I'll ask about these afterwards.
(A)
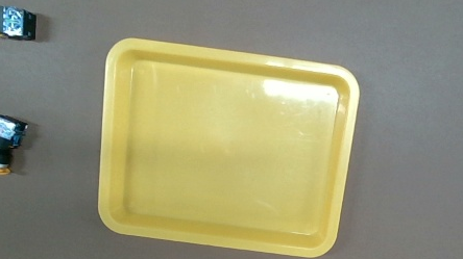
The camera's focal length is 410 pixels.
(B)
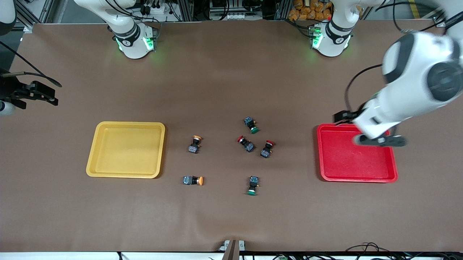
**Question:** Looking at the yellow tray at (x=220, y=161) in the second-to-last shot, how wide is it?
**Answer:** 33.2 centimeters

